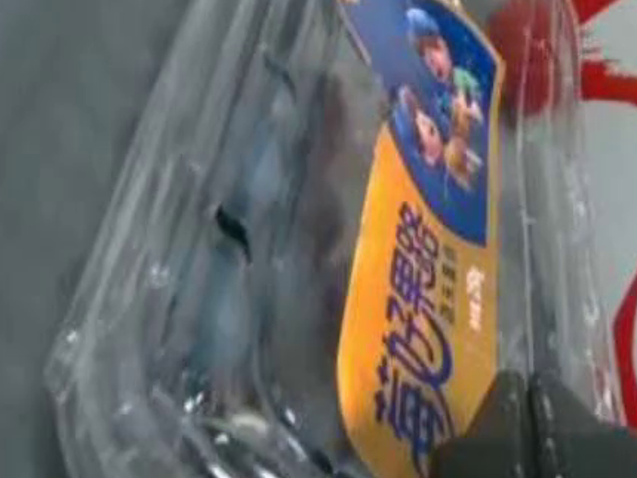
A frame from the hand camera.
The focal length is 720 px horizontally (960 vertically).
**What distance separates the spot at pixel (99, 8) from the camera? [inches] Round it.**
6 inches

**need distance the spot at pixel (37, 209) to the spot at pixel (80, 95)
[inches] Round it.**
1 inch

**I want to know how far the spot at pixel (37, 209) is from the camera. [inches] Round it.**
5 inches

